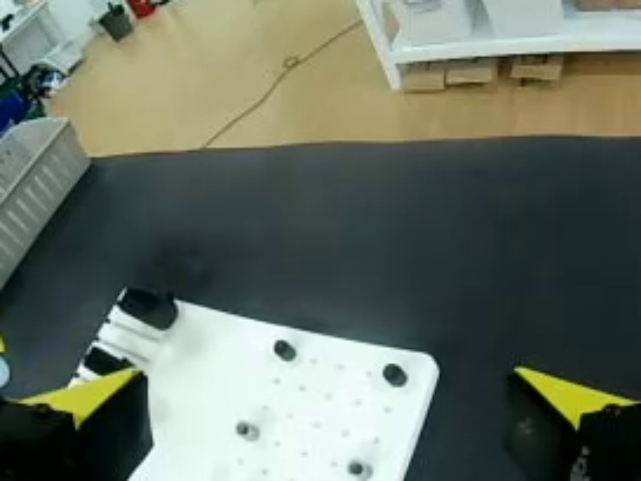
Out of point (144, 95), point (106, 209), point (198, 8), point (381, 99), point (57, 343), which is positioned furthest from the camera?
point (198, 8)

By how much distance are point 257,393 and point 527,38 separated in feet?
4.94

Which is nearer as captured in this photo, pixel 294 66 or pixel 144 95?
pixel 294 66

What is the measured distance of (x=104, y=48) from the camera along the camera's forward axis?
3977 mm

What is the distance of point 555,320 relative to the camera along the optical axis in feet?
0.88

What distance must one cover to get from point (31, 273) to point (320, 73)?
176.6 centimetres

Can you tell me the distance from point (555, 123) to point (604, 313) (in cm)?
130.9

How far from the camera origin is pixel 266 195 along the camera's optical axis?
0.46m

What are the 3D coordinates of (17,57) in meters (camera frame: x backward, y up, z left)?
(-3.693, 1.601, 2.787)

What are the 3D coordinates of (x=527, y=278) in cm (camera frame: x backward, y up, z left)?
(-29.5, -2.5, -13.0)

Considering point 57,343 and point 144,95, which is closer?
point 57,343

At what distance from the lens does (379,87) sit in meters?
1.86

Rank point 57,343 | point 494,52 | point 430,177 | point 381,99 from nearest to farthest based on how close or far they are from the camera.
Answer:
point 430,177 → point 57,343 → point 494,52 → point 381,99

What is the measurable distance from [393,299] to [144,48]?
3721 mm

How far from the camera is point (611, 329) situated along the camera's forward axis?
24.9cm

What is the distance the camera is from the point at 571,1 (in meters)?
1.41

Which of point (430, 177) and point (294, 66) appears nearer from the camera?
point (430, 177)

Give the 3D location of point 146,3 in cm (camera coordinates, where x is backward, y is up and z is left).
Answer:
(-398.2, 213.6, 162.0)

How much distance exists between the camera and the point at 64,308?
48.0cm

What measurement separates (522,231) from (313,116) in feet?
5.52

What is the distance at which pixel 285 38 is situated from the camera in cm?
247.9

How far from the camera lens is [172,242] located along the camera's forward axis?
1.545 ft

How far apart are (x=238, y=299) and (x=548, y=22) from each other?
4.679 feet
